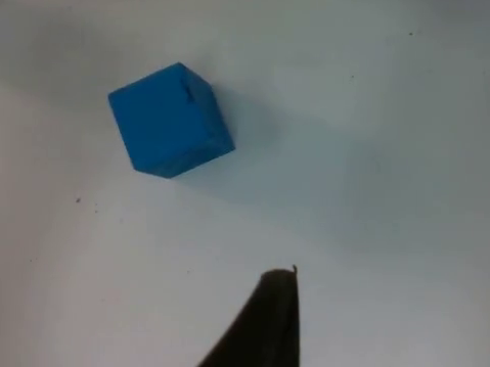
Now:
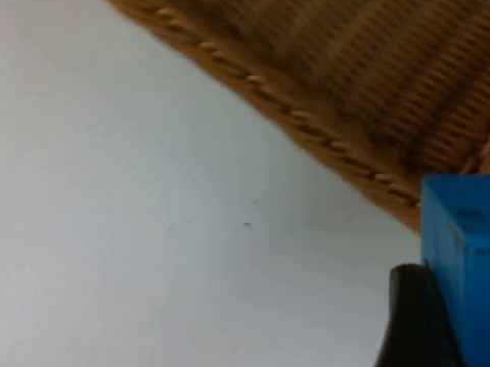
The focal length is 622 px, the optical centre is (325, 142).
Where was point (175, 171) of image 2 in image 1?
out of view
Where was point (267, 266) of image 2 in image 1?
[139, 15]
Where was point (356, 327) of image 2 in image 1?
[206, 40]
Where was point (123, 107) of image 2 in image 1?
out of view
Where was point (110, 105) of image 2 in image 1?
out of view
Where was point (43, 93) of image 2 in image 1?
out of view
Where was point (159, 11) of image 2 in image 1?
out of view
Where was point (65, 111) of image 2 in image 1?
out of view
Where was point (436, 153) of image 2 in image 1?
out of view
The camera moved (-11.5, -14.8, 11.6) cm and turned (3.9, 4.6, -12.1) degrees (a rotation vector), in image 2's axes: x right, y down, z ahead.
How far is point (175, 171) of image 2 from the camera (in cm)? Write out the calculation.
Same point in image 1: out of view, so can't triangulate
Estimated depth ≈ 32.3 cm
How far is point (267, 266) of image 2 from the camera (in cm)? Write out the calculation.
Same point in image 1: (139, 15)
Lens distortion: small
Corrected for the turn = (139, 15) rotated by (-3.9, -4.6, 12.1) degrees = (114, 14)
Shift in y = 14 - 266 = -252 px
Pixels from centre = 14 - 142 = -128 px
Depth = (focal length × move down - pixels from centre × move ahead) / shift = (622 × (-14.8) - (-128) × 11.6) / (-252) = (-9205.6 - (-1484.8)) / (-252) = -7720.8 / (-252) = 30.6 cm
